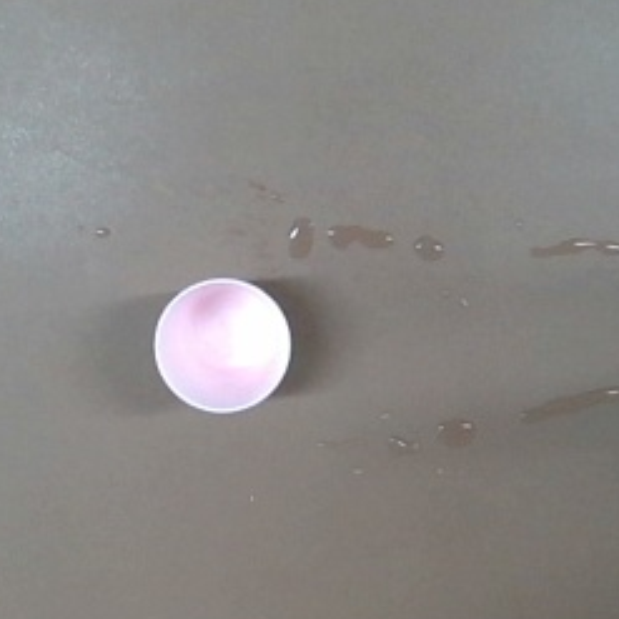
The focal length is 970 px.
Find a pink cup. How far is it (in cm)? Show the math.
Position in the image: (221, 329)
Opposite edges: (154, 345), (289, 345)
Size in the image = 289 - 154 = 135 px
Physical size ≈ 8.1 cm
Distance from the camera = focal length × physical size / size in the image = 970 × 8.1 / 135 = 58.2 cm
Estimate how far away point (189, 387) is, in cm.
57.5
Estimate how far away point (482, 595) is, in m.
0.663
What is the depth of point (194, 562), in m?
0.658
